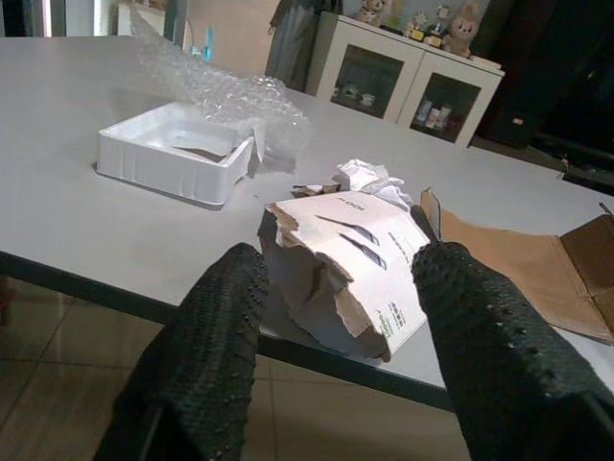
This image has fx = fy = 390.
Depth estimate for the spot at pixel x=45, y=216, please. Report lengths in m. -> The camera sees the spot at pixel x=45, y=216 at a depth of 0.228 metres.
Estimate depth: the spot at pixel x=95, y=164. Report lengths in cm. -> The spot at pixel x=95, y=164 sits 29.3 centimetres from the camera.
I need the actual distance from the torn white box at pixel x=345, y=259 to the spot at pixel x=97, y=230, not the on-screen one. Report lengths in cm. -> The estimated distance from the spot at pixel x=97, y=230 to the torn white box at pixel x=345, y=259 is 15.3 centimetres.
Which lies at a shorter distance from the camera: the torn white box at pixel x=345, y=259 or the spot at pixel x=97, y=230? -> Of the torn white box at pixel x=345, y=259 and the spot at pixel x=97, y=230, the shallower in depth is the torn white box at pixel x=345, y=259.
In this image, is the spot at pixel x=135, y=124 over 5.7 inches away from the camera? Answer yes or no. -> yes
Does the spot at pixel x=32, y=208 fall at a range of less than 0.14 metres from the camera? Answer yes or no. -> no
